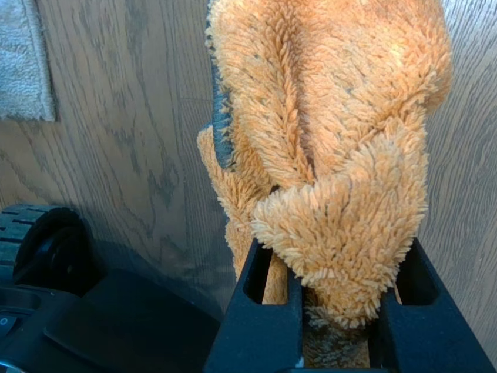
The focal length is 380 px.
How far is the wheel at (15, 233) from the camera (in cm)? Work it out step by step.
Physical size ≈ 6.2 cm
Edges: (0, 212), (32, 258)
Size in pixels = √((32 - 0)² + (258 - 212)²) = 56 px
Distance from the camera = focal length × physical size / size in pixels = 380 × 6.2 / 56 = 42.1 cm
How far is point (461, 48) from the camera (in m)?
0.34
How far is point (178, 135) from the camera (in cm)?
41.2
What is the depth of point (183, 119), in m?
0.40
